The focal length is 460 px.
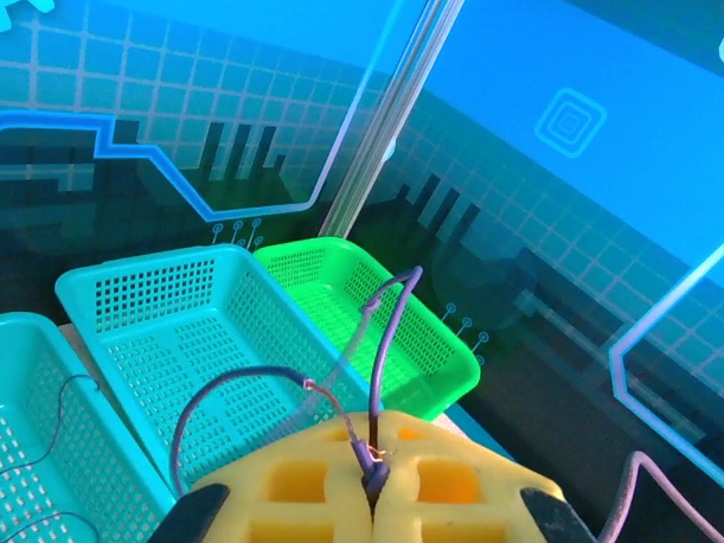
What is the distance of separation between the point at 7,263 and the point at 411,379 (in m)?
0.59

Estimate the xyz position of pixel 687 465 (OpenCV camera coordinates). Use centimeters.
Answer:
(44.2, 26.3, 61.7)

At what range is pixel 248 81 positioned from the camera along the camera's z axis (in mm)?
560

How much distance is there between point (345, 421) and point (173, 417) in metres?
0.55

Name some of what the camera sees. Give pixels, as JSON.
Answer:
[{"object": "dark purple cable", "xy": [389, 338]}, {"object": "whitish cable", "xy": [344, 364]}]

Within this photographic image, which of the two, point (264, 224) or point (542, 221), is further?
point (264, 224)

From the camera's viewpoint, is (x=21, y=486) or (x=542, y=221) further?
(x=542, y=221)

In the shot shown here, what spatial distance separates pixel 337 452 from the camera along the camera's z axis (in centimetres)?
7.3

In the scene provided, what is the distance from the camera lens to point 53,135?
17.53 inches

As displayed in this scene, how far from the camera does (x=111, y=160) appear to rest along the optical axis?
1.655ft

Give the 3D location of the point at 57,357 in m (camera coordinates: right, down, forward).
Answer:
(-0.300, 0.085, 0.455)

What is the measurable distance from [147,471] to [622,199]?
0.63 meters

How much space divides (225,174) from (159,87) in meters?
0.16

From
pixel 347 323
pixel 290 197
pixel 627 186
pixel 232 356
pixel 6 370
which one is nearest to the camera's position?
pixel 6 370

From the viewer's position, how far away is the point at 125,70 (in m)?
0.45

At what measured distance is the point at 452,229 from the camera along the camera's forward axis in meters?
0.77

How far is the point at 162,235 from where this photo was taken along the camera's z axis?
0.63 metres

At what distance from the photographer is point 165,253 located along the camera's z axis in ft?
2.05
